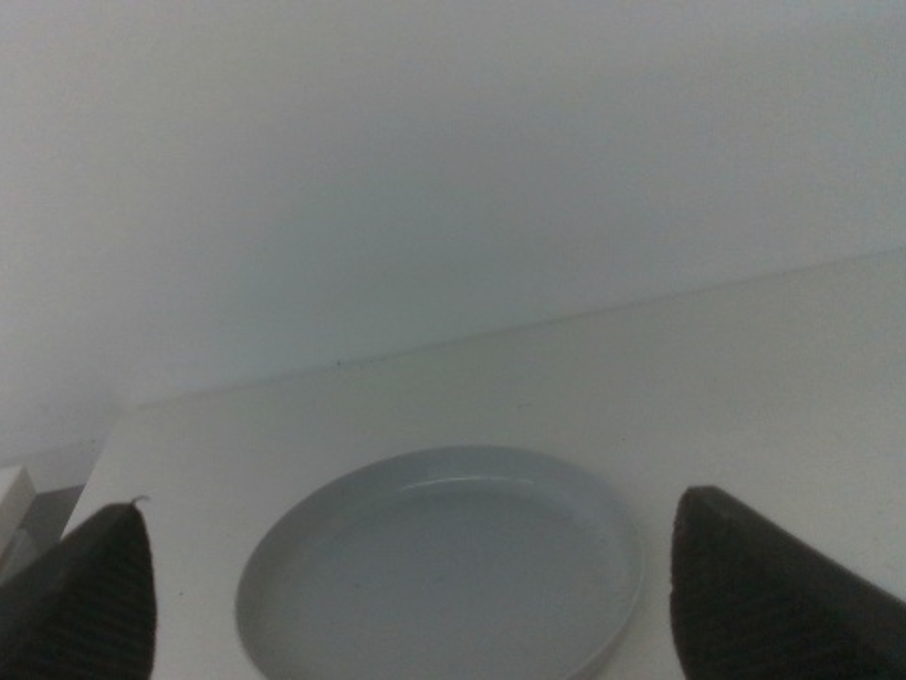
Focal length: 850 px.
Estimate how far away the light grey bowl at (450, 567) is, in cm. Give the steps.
Actual size ~ 18.9 cm
Edge pixels: (248, 563), (640, 563)
Size in pixels = 640 - 248 = 392 px
Distance from the camera = focal length * actual size / size in pixels = 850 * 18.9 / 392 = 41.0 cm
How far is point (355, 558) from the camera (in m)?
0.436
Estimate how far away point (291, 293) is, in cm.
63.3
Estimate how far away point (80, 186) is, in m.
0.591
